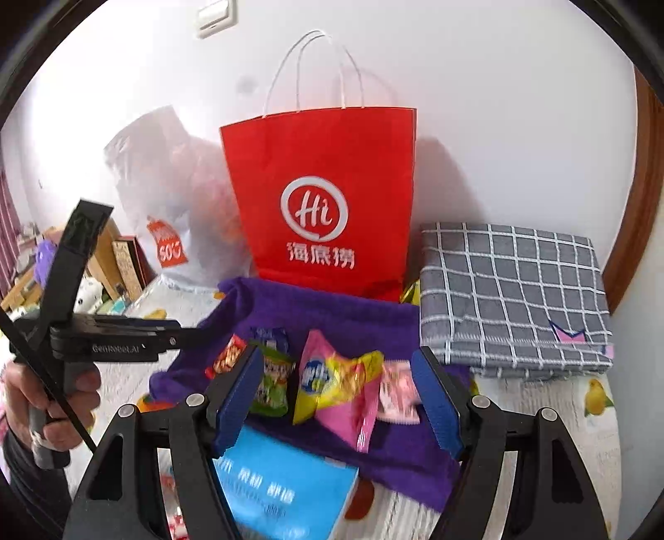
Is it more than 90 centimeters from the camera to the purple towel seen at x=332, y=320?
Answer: no
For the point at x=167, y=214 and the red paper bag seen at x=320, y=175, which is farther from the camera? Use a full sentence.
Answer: Checking the point at x=167, y=214 against the red paper bag seen at x=320, y=175, the farther from the camera turns out to be the point at x=167, y=214.
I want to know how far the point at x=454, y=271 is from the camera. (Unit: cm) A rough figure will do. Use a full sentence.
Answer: The camera sees the point at x=454, y=271 at a depth of 32 centimeters.
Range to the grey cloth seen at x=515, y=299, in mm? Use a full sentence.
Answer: The grey cloth seen at x=515, y=299 sits 287 millimeters from the camera.
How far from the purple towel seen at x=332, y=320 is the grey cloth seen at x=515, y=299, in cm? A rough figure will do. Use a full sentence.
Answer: Taking depth into account, the grey cloth seen at x=515, y=299 and the purple towel seen at x=332, y=320 are 26 centimeters apart.
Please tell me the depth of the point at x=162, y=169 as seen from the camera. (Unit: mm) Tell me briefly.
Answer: The depth of the point at x=162, y=169 is 265 millimeters.
